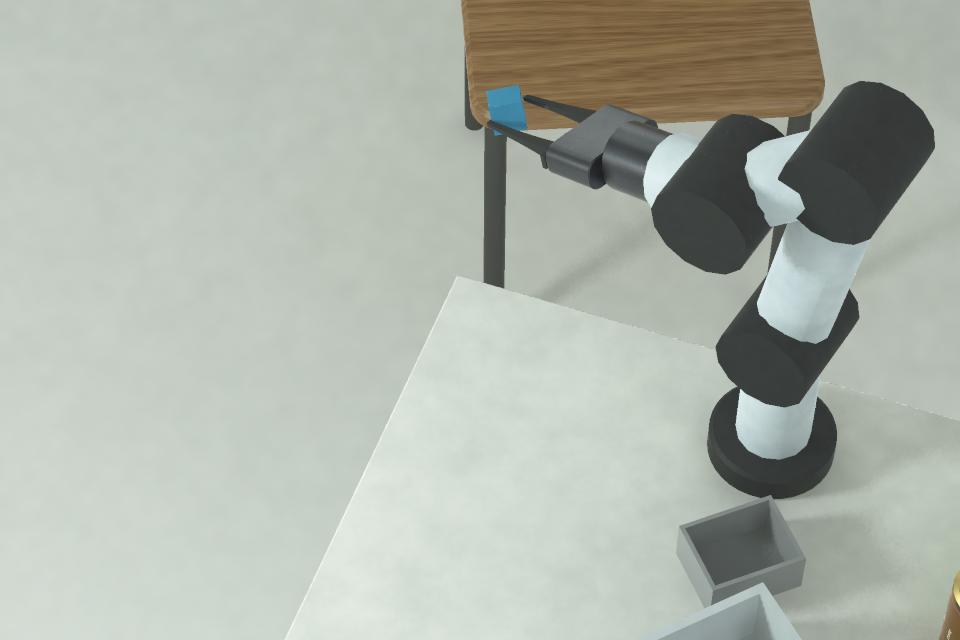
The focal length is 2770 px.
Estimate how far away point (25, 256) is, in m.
3.836
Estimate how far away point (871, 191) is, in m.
2.367
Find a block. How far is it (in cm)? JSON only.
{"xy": [507, 108], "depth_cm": 265.1}
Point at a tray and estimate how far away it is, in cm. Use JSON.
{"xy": [740, 552], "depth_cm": 273.7}
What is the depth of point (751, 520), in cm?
273.8
